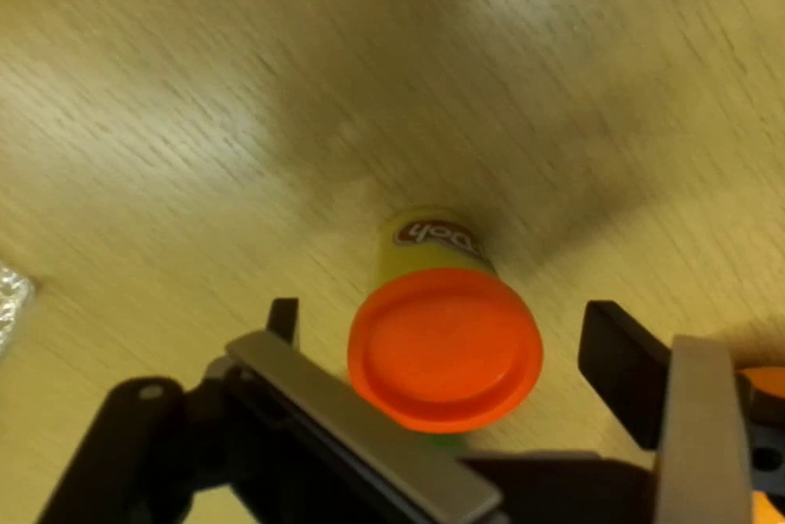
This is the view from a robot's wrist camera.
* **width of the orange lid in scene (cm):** 5.0
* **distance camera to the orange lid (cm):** 15.3
